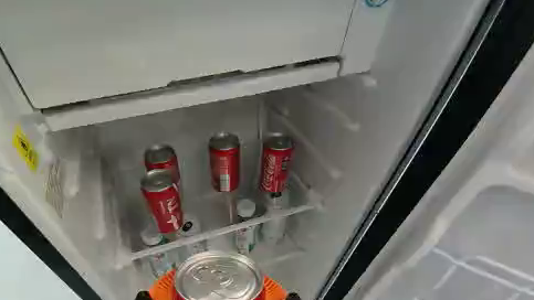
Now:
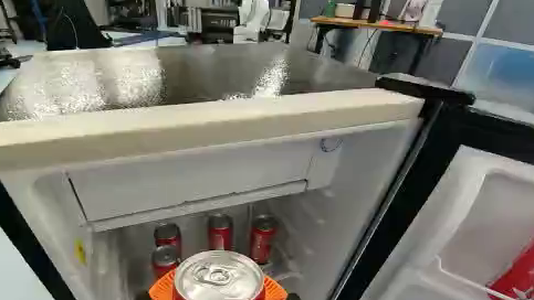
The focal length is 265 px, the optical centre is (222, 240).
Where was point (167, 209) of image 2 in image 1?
[148, 95]
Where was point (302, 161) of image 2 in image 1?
[337, 22]
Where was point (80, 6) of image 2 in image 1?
out of view
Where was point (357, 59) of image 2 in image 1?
out of view
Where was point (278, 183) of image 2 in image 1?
[301, 62]
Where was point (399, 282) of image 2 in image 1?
[472, 186]
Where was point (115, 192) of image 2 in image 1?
[65, 57]
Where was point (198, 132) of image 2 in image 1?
out of view
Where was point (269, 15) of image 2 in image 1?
out of view
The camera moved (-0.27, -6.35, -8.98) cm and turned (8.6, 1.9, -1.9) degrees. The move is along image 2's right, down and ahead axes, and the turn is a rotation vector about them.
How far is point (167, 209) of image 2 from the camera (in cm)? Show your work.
In image 1: (148, 95)
Lens distortion: small
Without the rotation = (148, 95) rotated by (-8.6, -1.9, 1.9) degrees = (148, 140)
Parallax in y = 140 - 209 = -69 px
Pixels from centre = 140 - 240 = -100 px
Depth = (focal length · move down - pixels from centre · move ahead) / parallax = (265 · (-6.35) - (-100) · (-8.98)) / (-69) = (-1682.75 - 898) / (-69) = -2580.75 / (-69) = 37.4 cm
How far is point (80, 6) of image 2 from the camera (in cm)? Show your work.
In image 1: out of view, so can't triangulate
Depth by eye ≈ 416.9 cm
